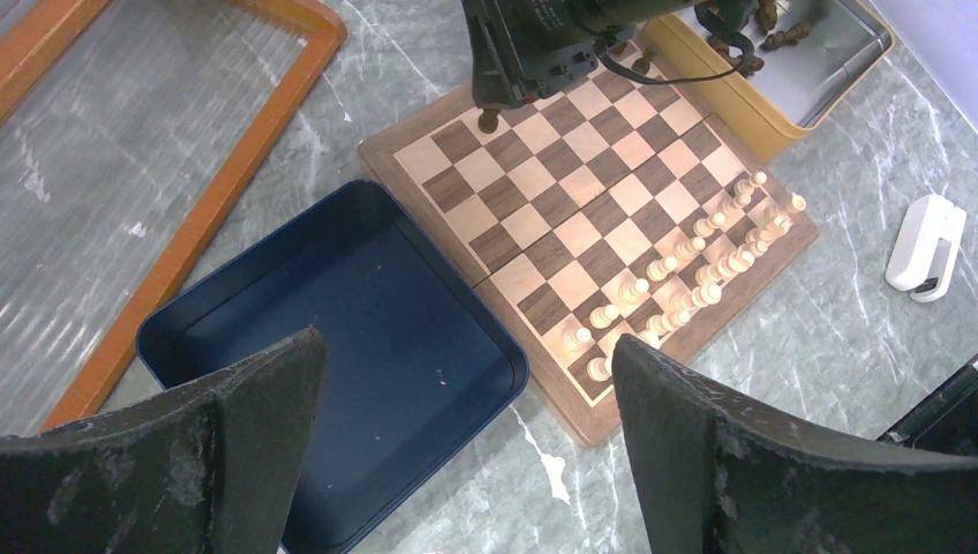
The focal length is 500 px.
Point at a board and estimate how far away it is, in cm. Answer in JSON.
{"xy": [555, 201], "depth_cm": 40.1}
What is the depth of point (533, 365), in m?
0.36
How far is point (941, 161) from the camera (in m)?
0.52
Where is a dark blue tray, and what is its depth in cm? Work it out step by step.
Location: (347, 274)
Edge pixels: (250, 249), (426, 478)
Size in pixels = sqrt((426 - 250)^2 + (478 - 249)^2) = 289 px
Physical size: about 19.8 cm
Distance from the camera = focal length * physical size / size in pixels = 500 * 19.8 / 289 = 34.3 cm
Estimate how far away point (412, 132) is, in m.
0.40
